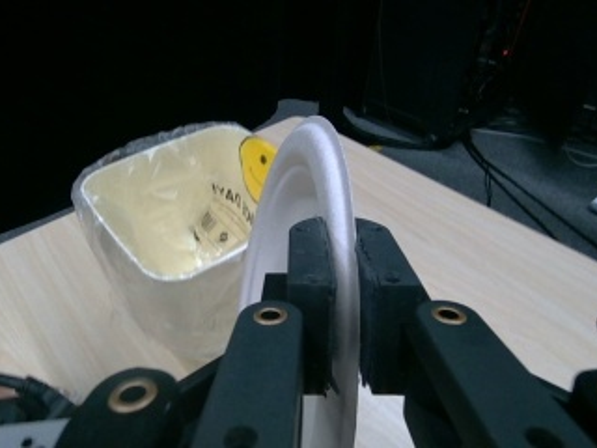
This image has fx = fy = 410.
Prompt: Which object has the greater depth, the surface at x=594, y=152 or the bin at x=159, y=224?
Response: The surface at x=594, y=152.

